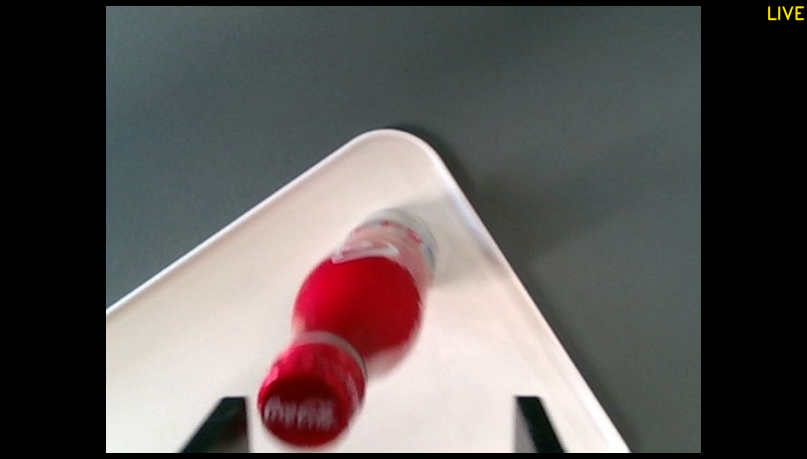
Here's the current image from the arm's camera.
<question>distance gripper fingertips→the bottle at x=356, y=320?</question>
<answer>Approximately 4.4 cm.</answer>
